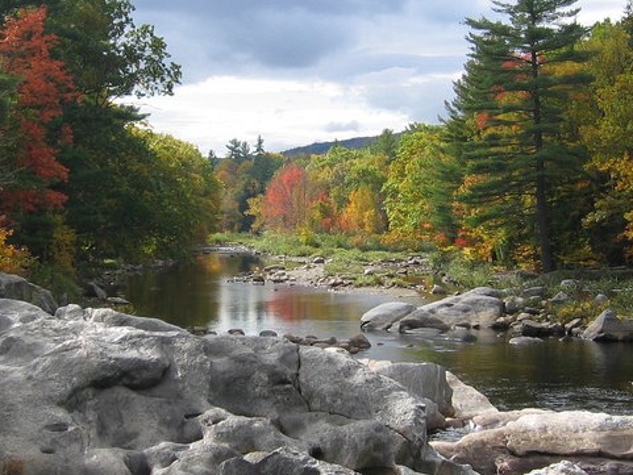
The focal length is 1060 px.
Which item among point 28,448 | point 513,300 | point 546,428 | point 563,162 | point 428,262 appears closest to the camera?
point 28,448

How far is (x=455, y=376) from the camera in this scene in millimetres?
21529

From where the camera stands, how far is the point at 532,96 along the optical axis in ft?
145

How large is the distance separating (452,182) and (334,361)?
3960 centimetres

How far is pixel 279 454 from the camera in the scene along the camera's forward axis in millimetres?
11877

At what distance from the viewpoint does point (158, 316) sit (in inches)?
1352

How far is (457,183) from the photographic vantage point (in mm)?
53349

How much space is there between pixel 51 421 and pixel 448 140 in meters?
45.1

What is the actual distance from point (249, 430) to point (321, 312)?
25626 mm

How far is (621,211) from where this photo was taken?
1648 inches

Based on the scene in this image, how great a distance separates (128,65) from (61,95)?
600cm

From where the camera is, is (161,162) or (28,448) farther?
(161,162)

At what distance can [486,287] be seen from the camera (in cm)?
3935

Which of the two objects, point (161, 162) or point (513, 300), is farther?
point (161, 162)

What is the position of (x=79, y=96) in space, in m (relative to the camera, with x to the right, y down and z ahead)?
(-9.24, -5.49, 40.86)

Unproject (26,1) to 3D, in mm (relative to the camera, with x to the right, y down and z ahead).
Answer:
(-11514, -9361, 41375)

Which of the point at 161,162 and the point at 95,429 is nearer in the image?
the point at 95,429

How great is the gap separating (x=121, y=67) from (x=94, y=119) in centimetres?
301

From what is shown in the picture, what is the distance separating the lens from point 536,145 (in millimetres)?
43640

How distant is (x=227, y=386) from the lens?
47.7ft

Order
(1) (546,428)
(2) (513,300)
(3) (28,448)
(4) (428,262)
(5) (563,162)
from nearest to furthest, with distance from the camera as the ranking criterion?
(3) (28,448) < (1) (546,428) < (2) (513,300) < (5) (563,162) < (4) (428,262)

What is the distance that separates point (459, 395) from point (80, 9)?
29.1 m

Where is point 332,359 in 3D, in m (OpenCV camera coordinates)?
(0.22, 1.71, 15.06)
